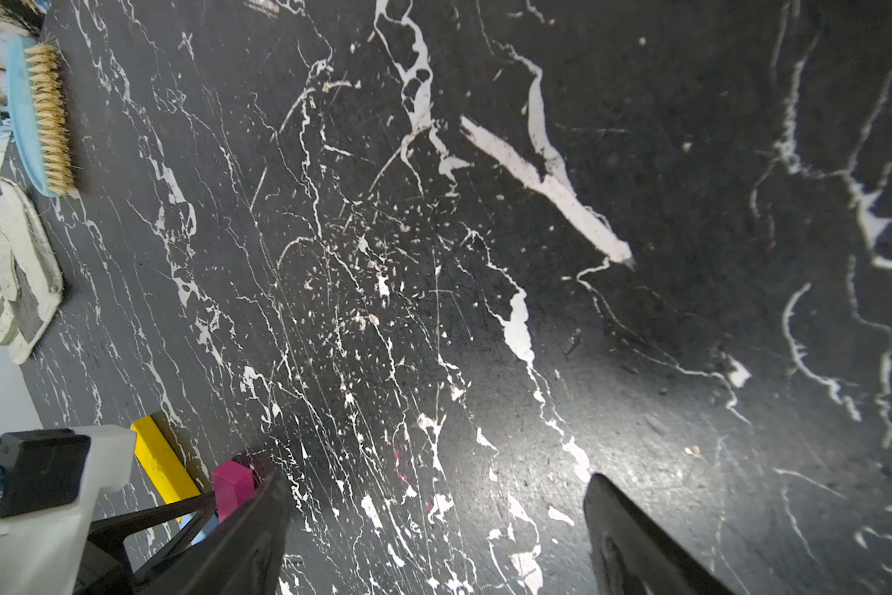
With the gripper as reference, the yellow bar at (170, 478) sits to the left.
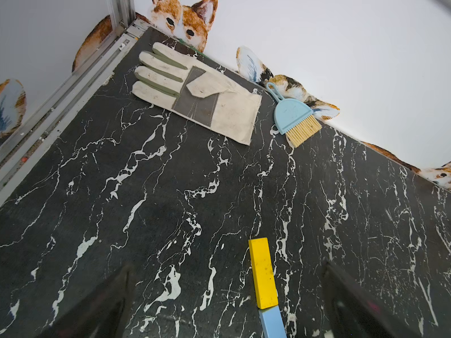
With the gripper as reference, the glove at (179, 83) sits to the left.
